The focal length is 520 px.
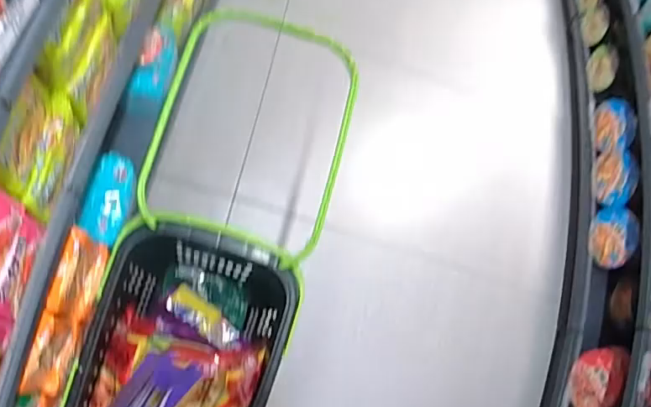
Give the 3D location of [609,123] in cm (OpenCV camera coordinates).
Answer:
(106.0, -29.3, 165.7)

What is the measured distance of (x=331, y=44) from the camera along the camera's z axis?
3.595ft

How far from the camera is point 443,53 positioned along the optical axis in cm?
183.2

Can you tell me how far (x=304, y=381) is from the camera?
1.40m

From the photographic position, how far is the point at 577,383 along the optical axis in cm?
142.8

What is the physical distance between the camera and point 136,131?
122.6 centimetres

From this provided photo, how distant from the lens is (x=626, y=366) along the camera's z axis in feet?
4.17

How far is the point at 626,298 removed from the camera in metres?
1.53

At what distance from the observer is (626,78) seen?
158.8 cm

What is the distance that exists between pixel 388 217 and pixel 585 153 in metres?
0.82

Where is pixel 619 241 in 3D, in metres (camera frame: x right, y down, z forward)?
(0.969, 0.099, 1.460)

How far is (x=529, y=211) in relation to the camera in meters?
1.69

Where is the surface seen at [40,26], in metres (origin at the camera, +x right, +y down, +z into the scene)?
(-0.343, -0.234, 0.549)

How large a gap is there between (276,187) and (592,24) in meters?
1.41
